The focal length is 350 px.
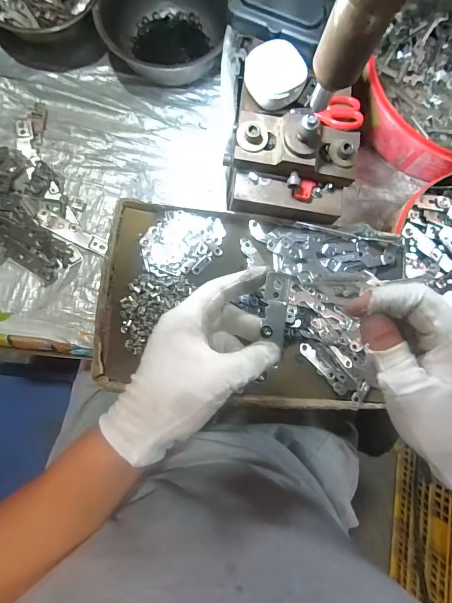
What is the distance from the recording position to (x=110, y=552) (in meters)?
0.243

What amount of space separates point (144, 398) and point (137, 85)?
1.384ft

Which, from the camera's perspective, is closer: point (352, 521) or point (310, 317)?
point (310, 317)

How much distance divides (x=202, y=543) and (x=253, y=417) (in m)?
0.262

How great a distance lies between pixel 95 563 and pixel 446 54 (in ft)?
2.325

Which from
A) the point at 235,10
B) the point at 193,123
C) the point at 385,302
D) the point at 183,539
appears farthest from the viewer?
the point at 193,123

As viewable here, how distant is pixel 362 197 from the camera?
47.1cm

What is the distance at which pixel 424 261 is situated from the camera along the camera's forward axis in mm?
444

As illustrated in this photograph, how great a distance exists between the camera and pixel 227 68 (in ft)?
1.353

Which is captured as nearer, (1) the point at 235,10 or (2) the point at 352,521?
(1) the point at 235,10

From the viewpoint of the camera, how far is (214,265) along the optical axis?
0.370 meters

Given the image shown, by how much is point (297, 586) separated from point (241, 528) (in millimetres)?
62

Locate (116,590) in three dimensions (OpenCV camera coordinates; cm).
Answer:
(-6.6, 17.3, 21.0)

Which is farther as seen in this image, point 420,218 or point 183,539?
point 420,218

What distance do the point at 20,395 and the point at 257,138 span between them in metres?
1.049

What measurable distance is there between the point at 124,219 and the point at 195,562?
0.991 feet

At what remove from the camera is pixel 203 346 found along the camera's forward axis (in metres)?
0.250

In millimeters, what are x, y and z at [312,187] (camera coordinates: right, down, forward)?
(86, -113, 348)

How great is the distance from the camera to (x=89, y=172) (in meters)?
0.446

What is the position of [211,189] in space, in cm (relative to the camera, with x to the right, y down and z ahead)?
(-1.8, -14.6, 46.1)

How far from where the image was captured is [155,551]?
24.0cm

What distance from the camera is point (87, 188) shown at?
1.456 feet

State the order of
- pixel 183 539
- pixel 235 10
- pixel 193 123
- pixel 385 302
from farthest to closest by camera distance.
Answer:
pixel 193 123 > pixel 235 10 > pixel 183 539 > pixel 385 302
